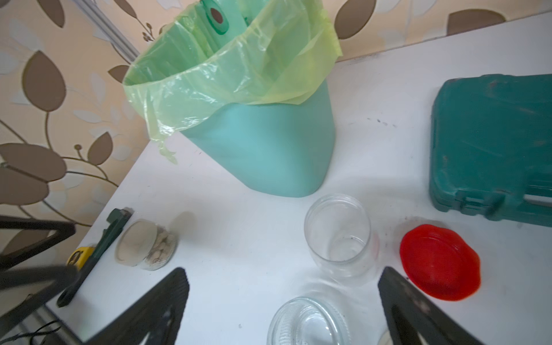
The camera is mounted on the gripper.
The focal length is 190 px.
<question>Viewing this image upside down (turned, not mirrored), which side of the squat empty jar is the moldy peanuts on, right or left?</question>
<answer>Right</answer>
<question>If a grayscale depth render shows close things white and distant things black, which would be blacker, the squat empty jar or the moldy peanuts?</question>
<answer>The moldy peanuts</answer>
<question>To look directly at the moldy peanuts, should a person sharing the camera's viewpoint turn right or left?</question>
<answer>Left</answer>
